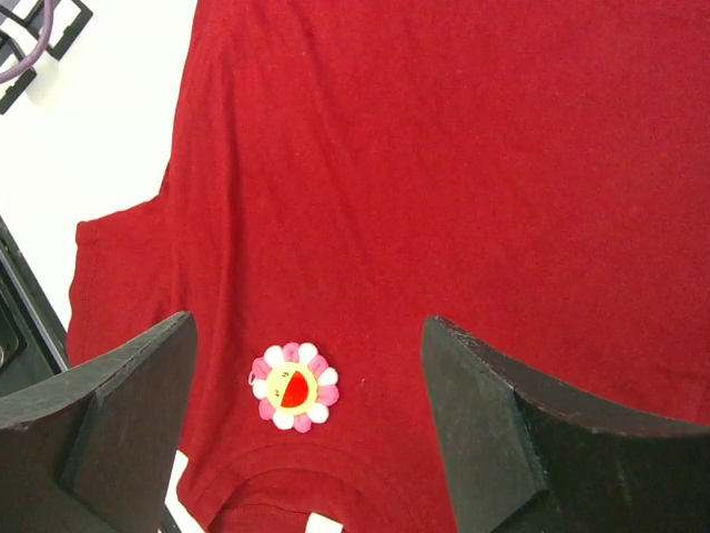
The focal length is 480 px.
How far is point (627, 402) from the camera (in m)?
0.302
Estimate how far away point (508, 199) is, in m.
0.349
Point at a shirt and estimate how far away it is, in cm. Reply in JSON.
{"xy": [494, 167], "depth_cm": 35.7}
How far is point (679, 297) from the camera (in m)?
0.301
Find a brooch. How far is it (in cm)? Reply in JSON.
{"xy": [295, 385], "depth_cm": 36.8}
